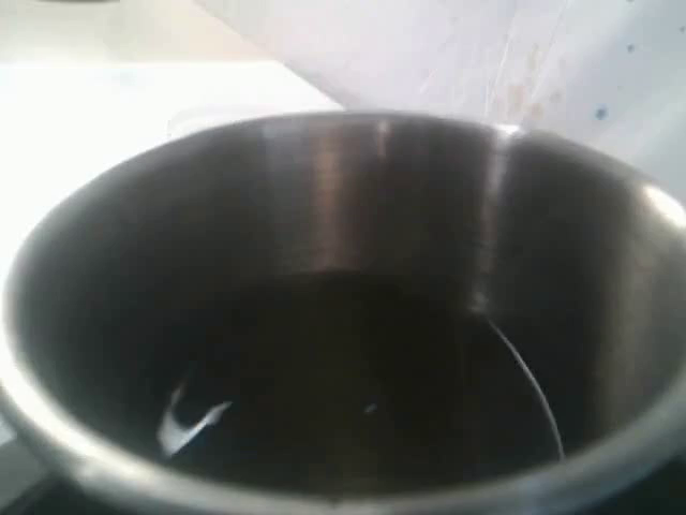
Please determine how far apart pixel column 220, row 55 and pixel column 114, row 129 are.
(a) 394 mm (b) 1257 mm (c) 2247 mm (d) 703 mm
a
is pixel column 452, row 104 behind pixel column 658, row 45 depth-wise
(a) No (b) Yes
b
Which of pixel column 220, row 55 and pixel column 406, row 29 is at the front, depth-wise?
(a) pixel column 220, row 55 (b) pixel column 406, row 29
b
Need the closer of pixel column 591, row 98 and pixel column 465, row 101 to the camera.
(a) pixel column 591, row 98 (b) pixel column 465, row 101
a
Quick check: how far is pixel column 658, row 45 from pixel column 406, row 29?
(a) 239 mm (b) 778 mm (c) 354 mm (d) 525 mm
c
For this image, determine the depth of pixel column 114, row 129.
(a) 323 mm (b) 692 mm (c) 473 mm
b
